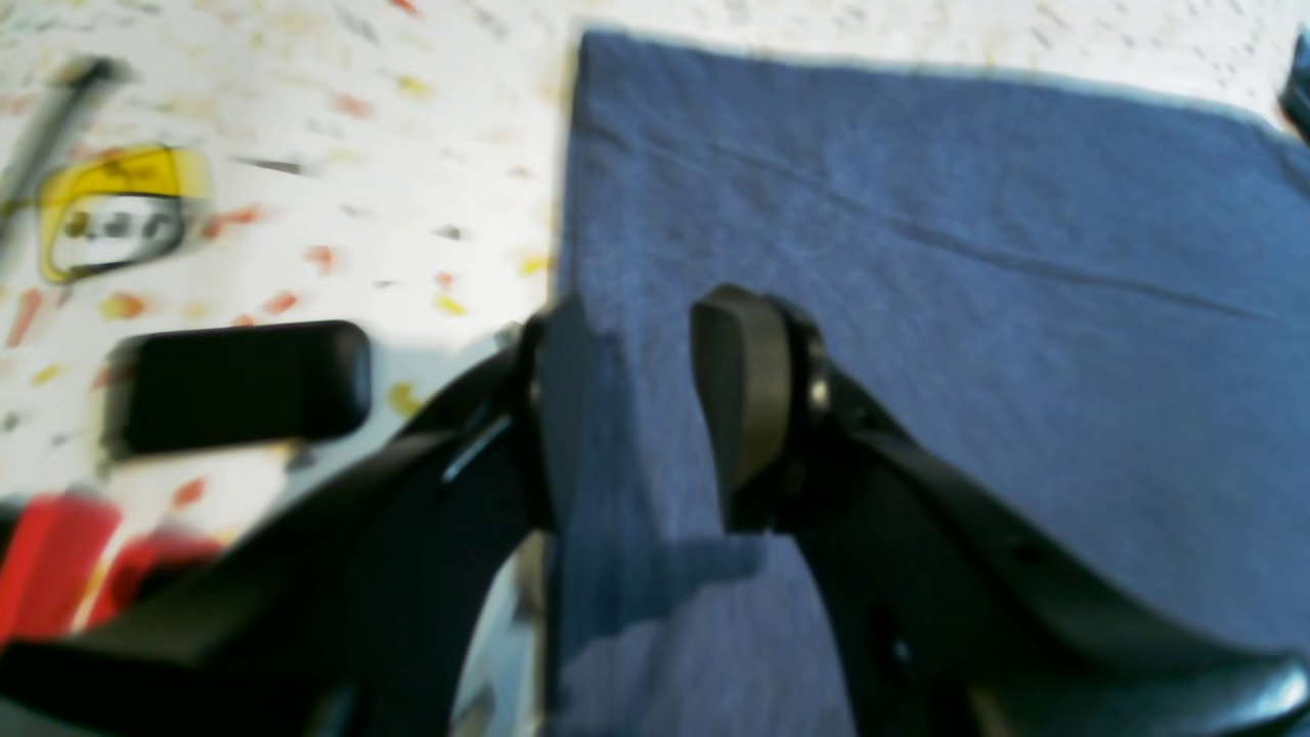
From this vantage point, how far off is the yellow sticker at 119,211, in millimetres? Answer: 191 mm.
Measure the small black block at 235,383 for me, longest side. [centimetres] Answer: 7.9 cm.
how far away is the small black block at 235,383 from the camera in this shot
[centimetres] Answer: 17.5 cm.
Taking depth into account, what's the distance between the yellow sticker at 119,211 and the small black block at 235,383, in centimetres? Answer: 8.3 cm.
